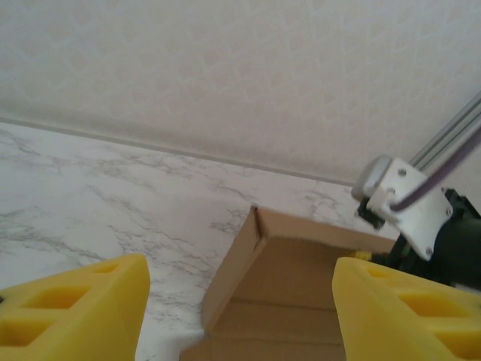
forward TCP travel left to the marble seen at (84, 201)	27.9 cm
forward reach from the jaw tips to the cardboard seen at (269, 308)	16.8 cm
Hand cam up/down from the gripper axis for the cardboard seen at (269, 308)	down
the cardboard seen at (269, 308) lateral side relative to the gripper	right
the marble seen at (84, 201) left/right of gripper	left
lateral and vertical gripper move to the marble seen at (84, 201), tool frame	left: 22.9 cm, down: 16.2 cm
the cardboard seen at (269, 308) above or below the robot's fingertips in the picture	below
